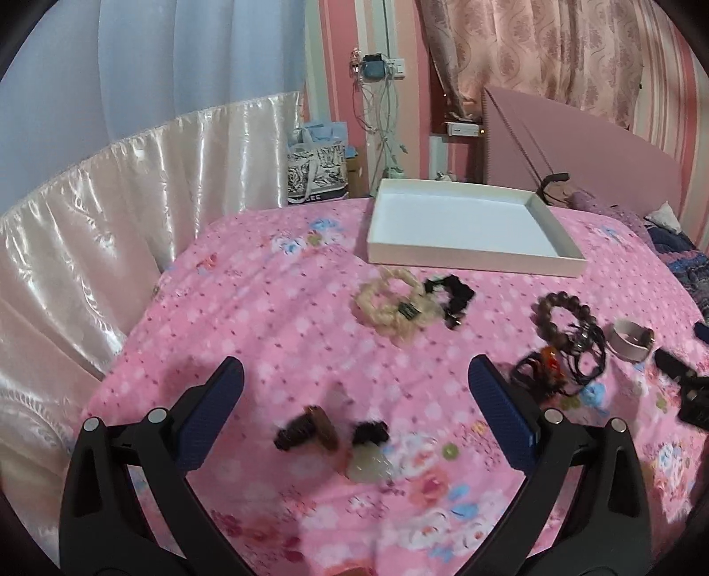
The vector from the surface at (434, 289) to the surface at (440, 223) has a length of 0.163 m.
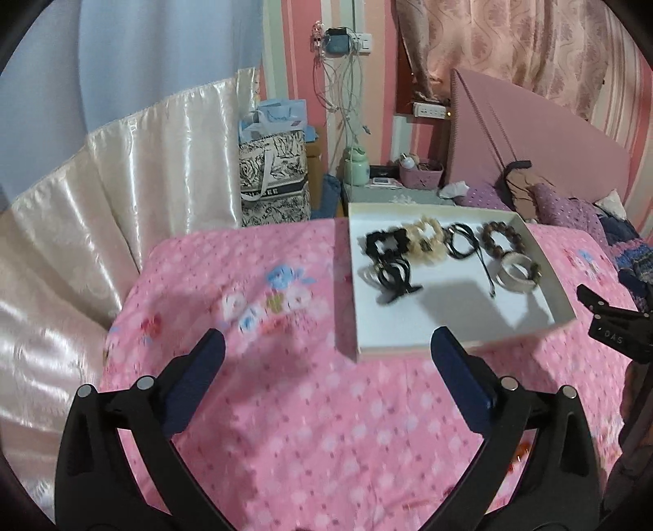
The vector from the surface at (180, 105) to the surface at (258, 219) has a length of 0.442 m.
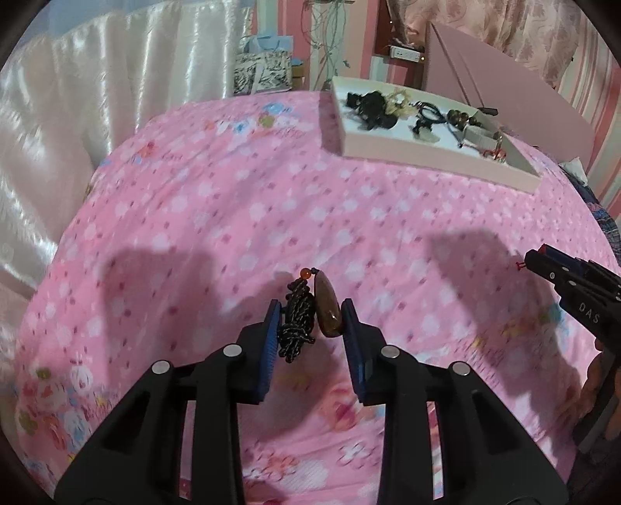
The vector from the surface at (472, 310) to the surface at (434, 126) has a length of 0.321 m.
